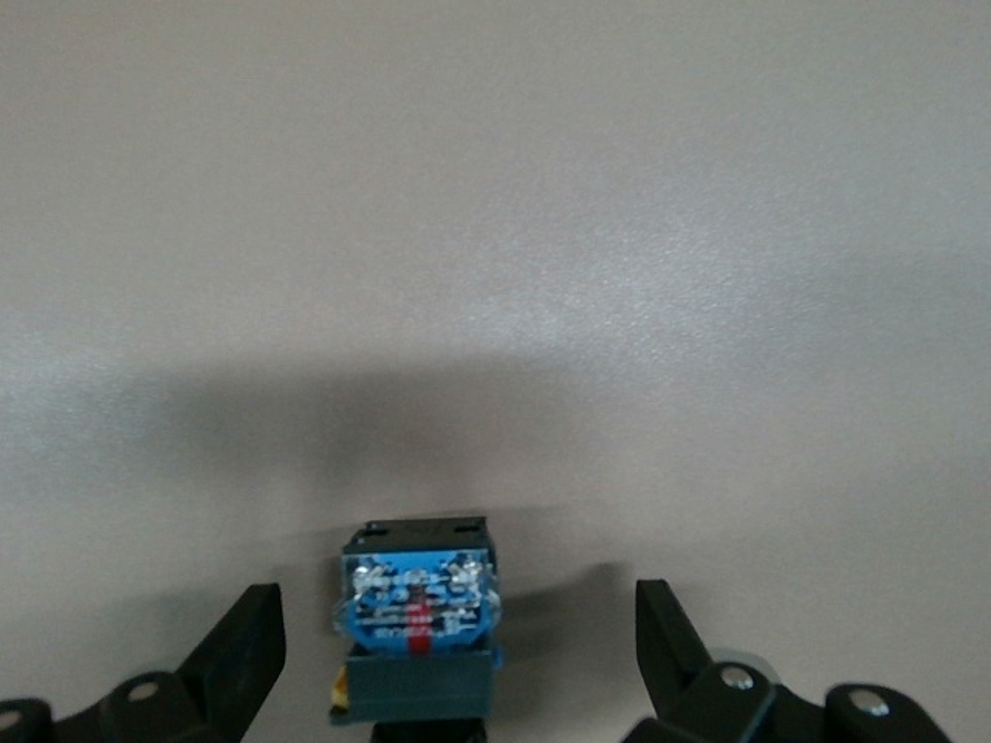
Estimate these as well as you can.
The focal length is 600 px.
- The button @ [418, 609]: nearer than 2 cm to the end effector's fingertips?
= no
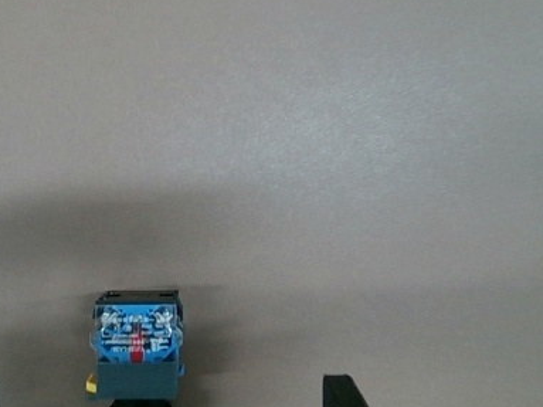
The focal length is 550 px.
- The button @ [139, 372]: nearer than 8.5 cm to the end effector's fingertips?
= yes
